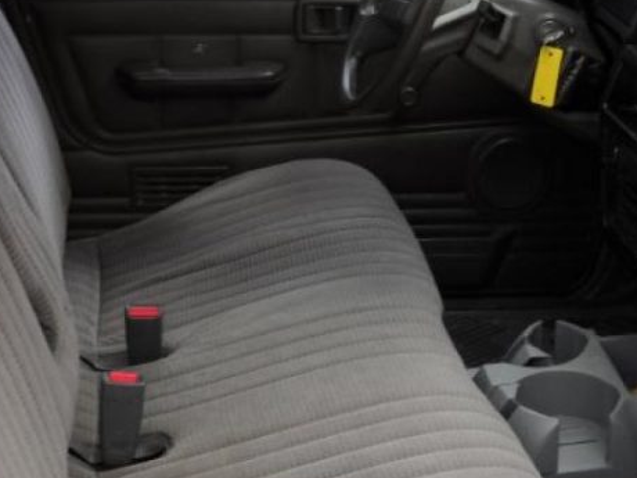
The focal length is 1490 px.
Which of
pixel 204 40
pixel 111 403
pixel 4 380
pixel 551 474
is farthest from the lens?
pixel 204 40

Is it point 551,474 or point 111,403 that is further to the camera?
point 551,474

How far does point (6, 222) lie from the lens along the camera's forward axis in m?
1.78

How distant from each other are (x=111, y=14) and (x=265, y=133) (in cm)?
37

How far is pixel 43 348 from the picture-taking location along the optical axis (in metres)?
1.70

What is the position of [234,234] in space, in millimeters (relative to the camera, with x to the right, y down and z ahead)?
(-132, -7, 2350)

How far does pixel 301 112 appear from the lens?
9.25 feet

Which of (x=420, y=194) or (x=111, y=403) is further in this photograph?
(x=420, y=194)

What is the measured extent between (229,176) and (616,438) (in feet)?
3.03

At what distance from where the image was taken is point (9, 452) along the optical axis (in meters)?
1.40

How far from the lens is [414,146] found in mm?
2819

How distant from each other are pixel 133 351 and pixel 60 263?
16 centimetres

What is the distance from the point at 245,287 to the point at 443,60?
59 centimetres

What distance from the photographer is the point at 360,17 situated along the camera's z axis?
239 centimetres

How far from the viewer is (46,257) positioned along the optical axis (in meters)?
1.93

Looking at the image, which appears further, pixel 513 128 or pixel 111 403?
pixel 513 128

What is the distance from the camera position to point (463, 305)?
2813 mm

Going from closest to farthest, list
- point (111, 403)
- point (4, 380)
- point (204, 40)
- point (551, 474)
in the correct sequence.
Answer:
point (4, 380) → point (111, 403) → point (551, 474) → point (204, 40)

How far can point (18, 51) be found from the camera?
230 cm

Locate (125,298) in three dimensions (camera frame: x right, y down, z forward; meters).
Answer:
(-0.30, 0.09, 2.29)

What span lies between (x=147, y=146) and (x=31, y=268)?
1.01 meters

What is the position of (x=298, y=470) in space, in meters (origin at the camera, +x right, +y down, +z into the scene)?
(-0.02, 0.26, 1.69)

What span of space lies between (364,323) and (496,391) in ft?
1.33
